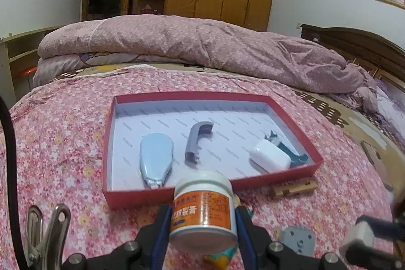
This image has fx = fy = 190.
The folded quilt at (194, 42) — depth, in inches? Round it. Approximately 25 in
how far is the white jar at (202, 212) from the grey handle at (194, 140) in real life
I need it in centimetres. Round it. Approximately 14 cm
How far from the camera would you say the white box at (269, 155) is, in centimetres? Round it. Approximately 23 cm
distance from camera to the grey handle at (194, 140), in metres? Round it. Approximately 0.23 m
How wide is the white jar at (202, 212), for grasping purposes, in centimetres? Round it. Approximately 4 cm
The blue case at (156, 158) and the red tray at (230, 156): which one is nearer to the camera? The blue case
